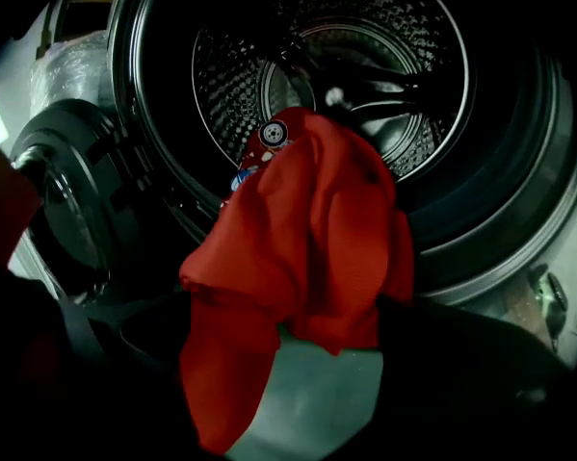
<question>Which has more distance from the camera: the spot at column 279, row 137 or the spot at column 386, row 155? Answer in JSON.</question>
<answer>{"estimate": "spot at column 386, row 155"}</answer>
<question>What's the depth of the spot at column 336, row 99 in this frame (inches)? Answer in JSON.</question>
<answer>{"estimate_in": 14.1}</answer>
<question>More than 10 inches between the camera and the spot at column 276, row 121? Answer in JSON.</question>
<answer>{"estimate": false}</answer>
<question>Who's farther from the camera here, the spot at column 378, row 135 or the spot at column 196, row 241? Answer in JSON.</question>
<answer>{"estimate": "spot at column 378, row 135"}</answer>
<question>How far is it from the spot at column 378, row 135 over to the spot at column 336, row 99 (inches)? Answer in JSON.</question>
<answer>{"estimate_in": 6.8}</answer>
<question>The spot at column 403, row 142: more than 30 inches from the lens or not? Answer in JSON.</question>
<answer>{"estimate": false}</answer>
<question>Report the point-to-point distance between the spot at column 276, row 121 and the spot at column 196, row 241. Answer in inches. Answer in JSON.</question>
<answer>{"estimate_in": 8.4}</answer>
